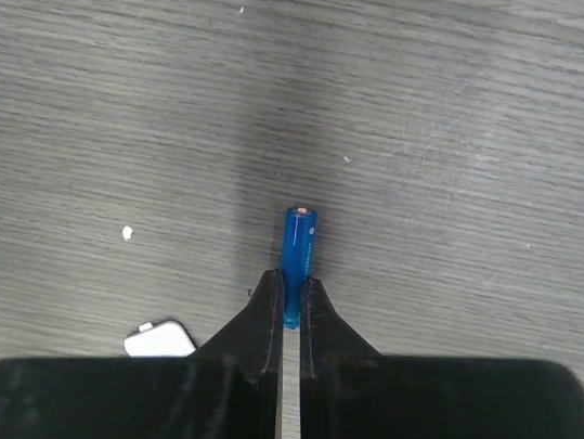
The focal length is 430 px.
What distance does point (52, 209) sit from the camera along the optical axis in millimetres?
151

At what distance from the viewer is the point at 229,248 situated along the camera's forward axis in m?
0.152

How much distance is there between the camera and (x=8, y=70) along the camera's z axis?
13.3cm

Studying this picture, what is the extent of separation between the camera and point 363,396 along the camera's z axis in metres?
0.039

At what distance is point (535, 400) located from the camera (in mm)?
32

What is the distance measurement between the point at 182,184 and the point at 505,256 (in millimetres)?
114

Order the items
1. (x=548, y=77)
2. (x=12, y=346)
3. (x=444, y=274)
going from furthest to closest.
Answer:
(x=12, y=346) → (x=444, y=274) → (x=548, y=77)

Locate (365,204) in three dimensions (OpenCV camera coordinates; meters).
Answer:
(0.025, -0.005, 0.142)

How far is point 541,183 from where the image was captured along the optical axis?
134 mm

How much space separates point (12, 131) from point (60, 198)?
0.026m

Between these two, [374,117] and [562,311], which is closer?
[374,117]

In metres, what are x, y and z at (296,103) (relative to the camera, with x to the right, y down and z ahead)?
(0.001, -0.035, 0.131)

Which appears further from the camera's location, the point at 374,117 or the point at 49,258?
the point at 49,258

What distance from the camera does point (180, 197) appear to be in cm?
14.6

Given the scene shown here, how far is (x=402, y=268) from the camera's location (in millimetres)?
150

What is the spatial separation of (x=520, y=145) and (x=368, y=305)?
7.4 centimetres

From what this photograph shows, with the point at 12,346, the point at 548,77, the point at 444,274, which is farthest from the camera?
the point at 12,346

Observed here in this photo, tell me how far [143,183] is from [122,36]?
0.045m

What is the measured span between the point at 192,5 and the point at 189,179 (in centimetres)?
5.2

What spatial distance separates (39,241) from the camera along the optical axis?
15.6 cm

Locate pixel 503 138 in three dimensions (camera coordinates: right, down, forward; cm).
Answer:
(6.5, -2.5, 13.0)

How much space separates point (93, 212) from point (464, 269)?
13.2 centimetres

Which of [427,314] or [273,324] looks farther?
[427,314]
